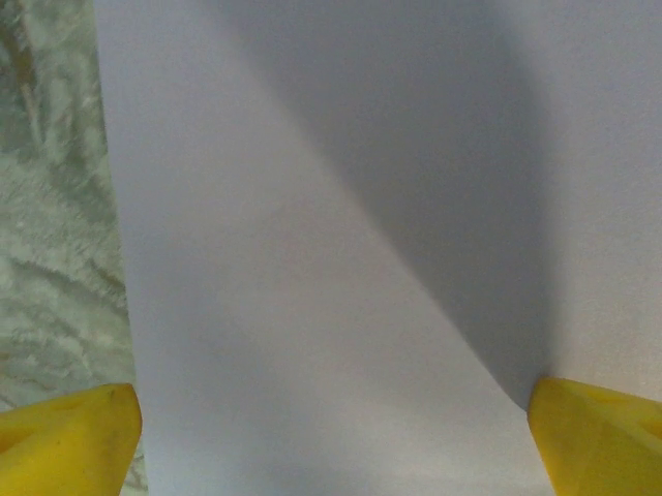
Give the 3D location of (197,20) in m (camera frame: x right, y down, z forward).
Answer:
(-0.033, -0.055, 0.097)

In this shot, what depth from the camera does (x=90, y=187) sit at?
12.4 centimetres

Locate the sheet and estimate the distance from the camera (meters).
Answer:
(331,207), 0.099 meters

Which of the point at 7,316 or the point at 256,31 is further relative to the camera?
the point at 7,316

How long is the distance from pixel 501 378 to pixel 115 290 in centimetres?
12.0

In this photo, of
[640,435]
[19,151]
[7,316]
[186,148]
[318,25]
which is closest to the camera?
[640,435]

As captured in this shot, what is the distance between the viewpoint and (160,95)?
106 millimetres

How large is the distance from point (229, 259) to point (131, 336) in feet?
0.17

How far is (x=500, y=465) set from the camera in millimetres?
103

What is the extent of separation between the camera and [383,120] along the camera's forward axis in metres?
0.09

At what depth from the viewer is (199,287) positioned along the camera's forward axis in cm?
12.0

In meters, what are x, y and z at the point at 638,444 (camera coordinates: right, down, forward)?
(0.048, 0.031, 0.063)

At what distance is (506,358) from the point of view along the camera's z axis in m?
0.10

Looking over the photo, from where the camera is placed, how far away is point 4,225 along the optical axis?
144mm

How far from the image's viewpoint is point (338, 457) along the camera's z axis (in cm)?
12.2

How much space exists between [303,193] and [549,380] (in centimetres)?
7.1

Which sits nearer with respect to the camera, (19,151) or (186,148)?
(186,148)

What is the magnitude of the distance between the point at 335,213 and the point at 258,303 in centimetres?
3.6
